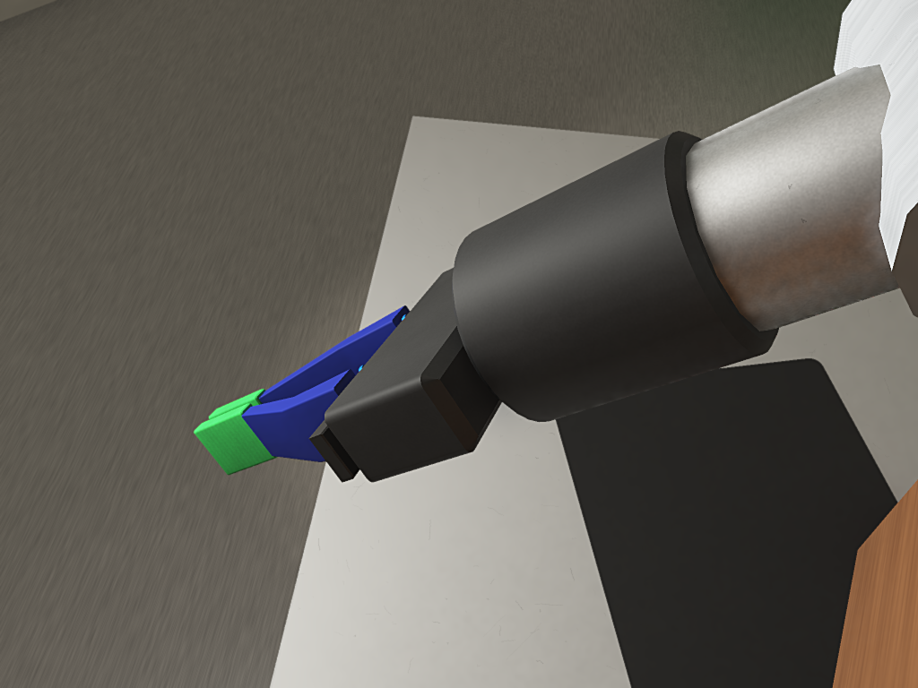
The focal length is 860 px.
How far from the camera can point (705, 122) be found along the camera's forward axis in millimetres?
2316

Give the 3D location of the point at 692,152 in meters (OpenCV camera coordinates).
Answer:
(0.060, -0.049, 0.218)

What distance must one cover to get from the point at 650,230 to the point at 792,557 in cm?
50.3

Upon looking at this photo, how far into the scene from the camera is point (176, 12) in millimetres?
2598

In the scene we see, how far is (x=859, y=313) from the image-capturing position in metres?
0.793

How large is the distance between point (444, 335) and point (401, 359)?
0.051ft

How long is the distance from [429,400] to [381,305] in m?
0.555

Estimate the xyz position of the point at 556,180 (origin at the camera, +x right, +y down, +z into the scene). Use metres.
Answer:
(0.102, -0.172, 0.903)

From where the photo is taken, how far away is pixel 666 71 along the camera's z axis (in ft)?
8.100

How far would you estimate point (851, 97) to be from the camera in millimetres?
192

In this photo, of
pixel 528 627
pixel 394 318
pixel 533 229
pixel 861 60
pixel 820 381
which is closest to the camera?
pixel 861 60

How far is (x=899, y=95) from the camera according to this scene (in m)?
0.181

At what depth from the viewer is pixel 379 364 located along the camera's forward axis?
26.7cm

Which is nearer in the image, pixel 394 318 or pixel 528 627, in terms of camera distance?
pixel 394 318

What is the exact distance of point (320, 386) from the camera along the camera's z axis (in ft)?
0.950

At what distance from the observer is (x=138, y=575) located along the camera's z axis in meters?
1.450

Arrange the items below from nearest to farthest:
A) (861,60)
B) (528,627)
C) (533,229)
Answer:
(861,60) → (533,229) → (528,627)

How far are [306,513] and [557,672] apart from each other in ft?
3.344

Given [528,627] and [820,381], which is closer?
[528,627]

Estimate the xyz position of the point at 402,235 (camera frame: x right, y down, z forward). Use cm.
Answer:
(-5.6, -10.7, 84.3)

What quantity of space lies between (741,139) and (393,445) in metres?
0.125

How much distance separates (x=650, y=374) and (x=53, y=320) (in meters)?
1.818

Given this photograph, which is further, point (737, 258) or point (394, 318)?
point (394, 318)
